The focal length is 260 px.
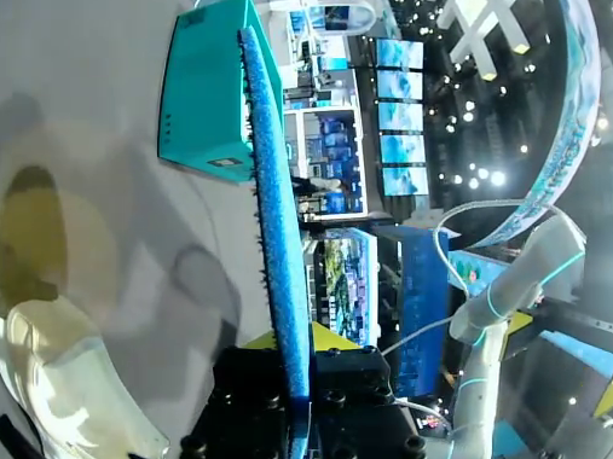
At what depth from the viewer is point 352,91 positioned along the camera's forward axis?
20.520 feet

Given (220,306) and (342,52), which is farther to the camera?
(342,52)

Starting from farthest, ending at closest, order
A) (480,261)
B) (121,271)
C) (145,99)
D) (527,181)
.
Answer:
(480,261) → (527,181) → (145,99) → (121,271)

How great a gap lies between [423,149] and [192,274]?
7.246m

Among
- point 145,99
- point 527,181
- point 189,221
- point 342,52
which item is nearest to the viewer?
point 145,99

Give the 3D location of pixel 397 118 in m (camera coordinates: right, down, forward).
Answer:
(2.498, -3.083, 6.328)

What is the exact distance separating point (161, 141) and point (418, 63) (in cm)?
791.4

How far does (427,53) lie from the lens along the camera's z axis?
212.63 inches

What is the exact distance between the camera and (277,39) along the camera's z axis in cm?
402.2

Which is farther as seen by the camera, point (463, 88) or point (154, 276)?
point (463, 88)

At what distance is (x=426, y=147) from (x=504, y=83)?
3010 millimetres

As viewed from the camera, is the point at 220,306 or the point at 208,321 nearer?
the point at 208,321

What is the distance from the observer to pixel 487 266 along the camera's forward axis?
14.838ft

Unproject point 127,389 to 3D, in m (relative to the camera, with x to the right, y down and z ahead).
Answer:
(-0.216, 0.190, 0.204)

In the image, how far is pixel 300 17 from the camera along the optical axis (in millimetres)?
4051

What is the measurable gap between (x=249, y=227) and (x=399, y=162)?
6618 mm

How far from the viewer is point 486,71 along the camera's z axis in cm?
366.3

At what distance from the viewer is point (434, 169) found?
635.8 centimetres

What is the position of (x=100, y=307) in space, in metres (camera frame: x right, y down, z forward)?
(-0.224, 0.084, 0.201)

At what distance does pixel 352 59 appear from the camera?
5.995 metres

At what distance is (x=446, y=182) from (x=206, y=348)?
7.381m

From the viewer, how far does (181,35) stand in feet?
1.014

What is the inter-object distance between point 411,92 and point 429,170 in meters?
2.333
